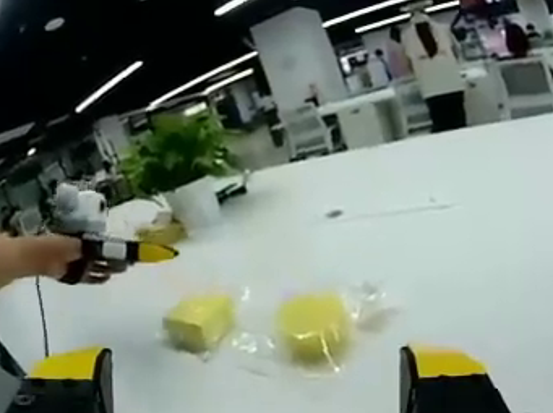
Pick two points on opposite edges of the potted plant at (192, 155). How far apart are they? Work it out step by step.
Actual size ≈ 26.3 cm
Opposite edges: (165, 196), (216, 120)
Size in pixels = √((216 − 165)² + (196 − 120)²) = 92 px
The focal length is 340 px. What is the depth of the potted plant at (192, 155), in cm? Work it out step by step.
Depth = focal length × actual size / size in pixels = 340 × 26.3 / 92 = 97.2 cm
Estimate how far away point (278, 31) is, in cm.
523.7
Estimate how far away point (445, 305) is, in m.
0.325
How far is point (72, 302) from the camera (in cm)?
73.5
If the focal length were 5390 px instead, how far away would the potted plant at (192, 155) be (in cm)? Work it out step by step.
Depth = focal length × actual size / size in pixels = 5390 × 26.3 / 92 = 1540.8 cm
